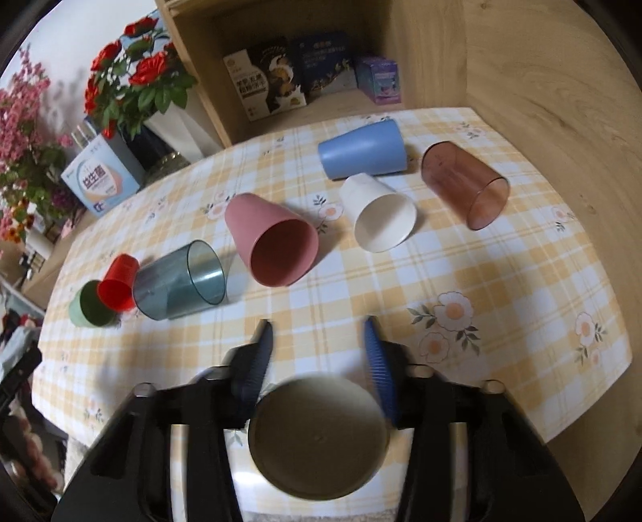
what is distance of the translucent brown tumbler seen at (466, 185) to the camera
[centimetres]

20.3

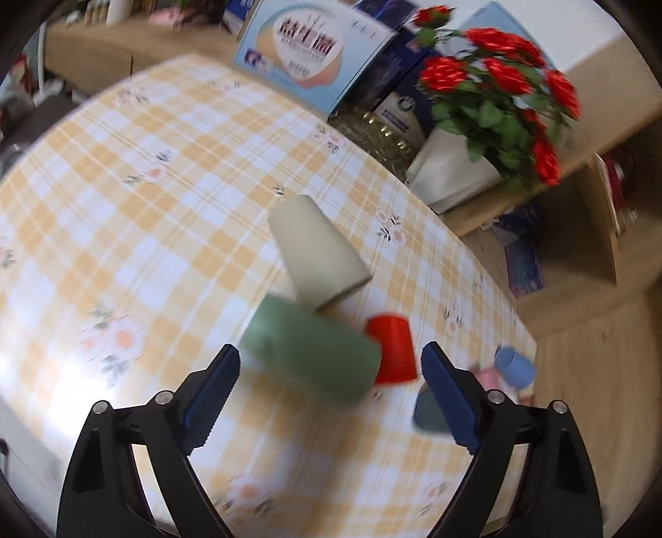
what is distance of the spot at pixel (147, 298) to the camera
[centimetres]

18.2

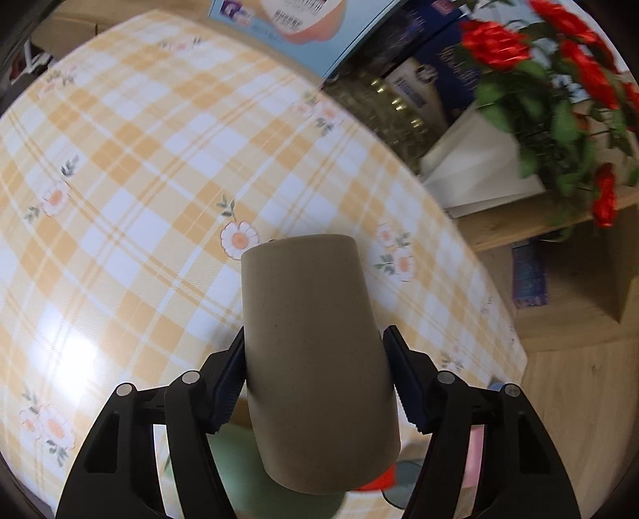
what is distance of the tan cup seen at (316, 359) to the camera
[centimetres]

8.1

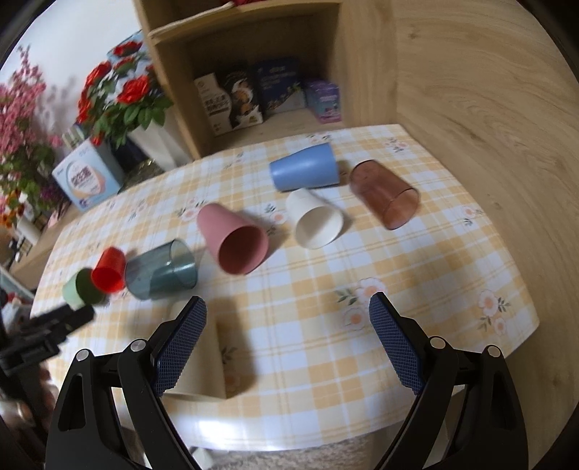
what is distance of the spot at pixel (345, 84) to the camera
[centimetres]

45.8

